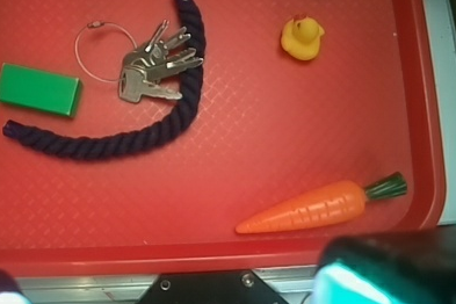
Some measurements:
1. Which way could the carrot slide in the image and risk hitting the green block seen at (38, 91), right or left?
Left
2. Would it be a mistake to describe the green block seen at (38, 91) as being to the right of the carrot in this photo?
Yes
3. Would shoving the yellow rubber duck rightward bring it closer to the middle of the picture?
No
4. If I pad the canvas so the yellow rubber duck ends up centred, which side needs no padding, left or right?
Left
